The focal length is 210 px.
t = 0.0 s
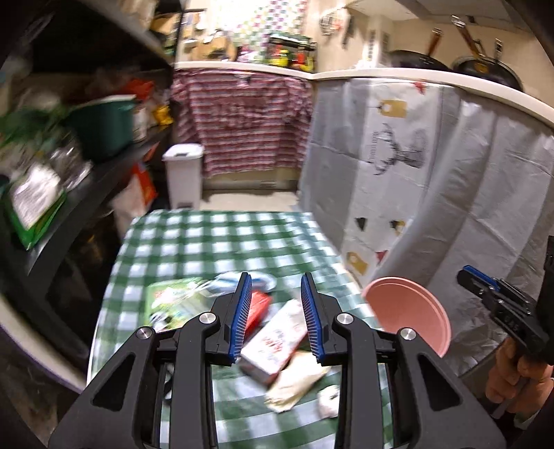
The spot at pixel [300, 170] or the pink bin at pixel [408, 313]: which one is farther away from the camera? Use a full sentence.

Out of the spot at pixel [300, 170] and the pink bin at pixel [408, 313], the one further from the camera is the spot at pixel [300, 170].

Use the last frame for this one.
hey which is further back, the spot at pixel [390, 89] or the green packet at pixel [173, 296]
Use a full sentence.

Depth comparison of the spot at pixel [390, 89] and the green packet at pixel [173, 296]: the farther is the spot at pixel [390, 89].

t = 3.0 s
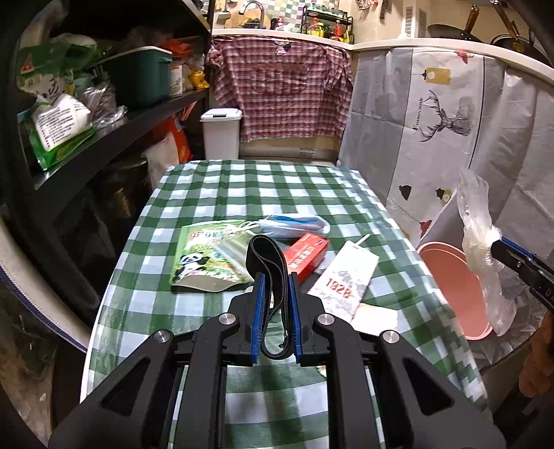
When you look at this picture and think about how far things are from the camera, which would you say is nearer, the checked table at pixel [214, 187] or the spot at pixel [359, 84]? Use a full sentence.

Of the checked table at pixel [214, 187] and the spot at pixel [359, 84], nearest the camera position is the checked table at pixel [214, 187].

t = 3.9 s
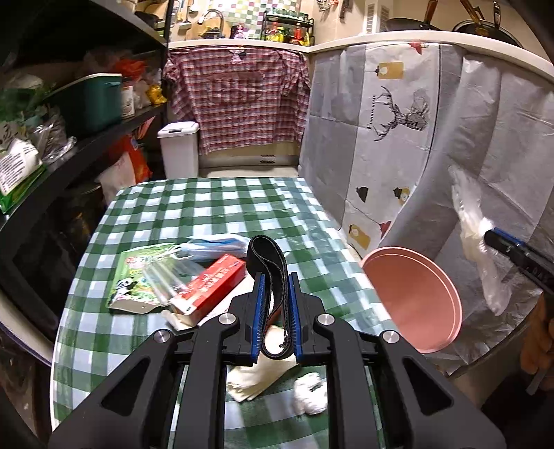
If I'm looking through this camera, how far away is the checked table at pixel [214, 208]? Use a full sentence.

The checked table at pixel [214, 208] appears at a camera distance of 41.2 centimeters.

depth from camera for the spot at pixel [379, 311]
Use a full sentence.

The scene depth at the spot at pixel [379, 311] is 24.9 centimeters.

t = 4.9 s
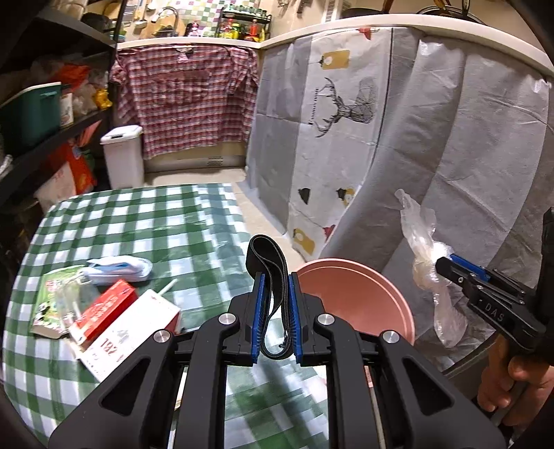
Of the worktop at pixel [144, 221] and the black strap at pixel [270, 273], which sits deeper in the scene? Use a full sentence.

Between the black strap at pixel [270, 273] and the worktop at pixel [144, 221], the one that lies farther from the camera is the worktop.

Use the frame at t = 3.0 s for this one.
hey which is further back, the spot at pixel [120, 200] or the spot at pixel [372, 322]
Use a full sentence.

Of the spot at pixel [120, 200] and the spot at pixel [372, 322], the one sitting further away is the spot at pixel [120, 200].

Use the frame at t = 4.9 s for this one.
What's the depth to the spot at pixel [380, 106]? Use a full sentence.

The z-distance from the camera to the spot at pixel [380, 106] is 39.0 centimeters.

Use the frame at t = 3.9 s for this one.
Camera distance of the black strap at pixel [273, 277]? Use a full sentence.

The black strap at pixel [273, 277] sits 12.0 centimeters from the camera.

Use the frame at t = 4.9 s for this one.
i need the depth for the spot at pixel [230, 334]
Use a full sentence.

The range from the camera to the spot at pixel [230, 334] is 7.1 centimeters.

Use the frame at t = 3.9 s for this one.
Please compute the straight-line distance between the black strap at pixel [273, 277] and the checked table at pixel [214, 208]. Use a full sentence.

A straight line from the black strap at pixel [273, 277] to the checked table at pixel [214, 208] would be 32.3 centimeters long.

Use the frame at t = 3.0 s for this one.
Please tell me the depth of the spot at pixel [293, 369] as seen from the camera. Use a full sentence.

Along the camera's viewing axis, the spot at pixel [293, 369] is 16.7 centimeters out.

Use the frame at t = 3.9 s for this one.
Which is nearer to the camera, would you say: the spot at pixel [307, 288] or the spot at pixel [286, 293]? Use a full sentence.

Looking at the spot at pixel [307, 288] and the spot at pixel [286, 293], the camera sits closer to the spot at pixel [286, 293].

